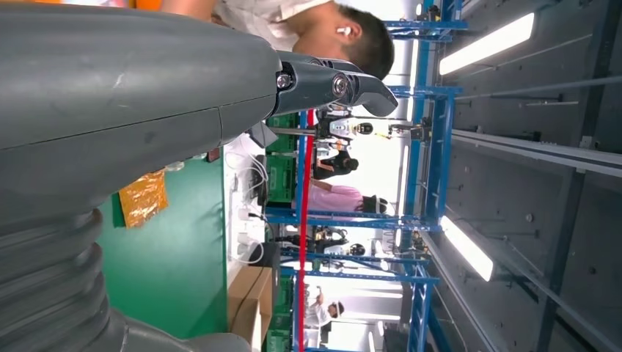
<question>Camera distance of the spot at pixel (240, 329)? In cm, please. Roughly is fine. Digits only.</question>
<answer>93</answer>
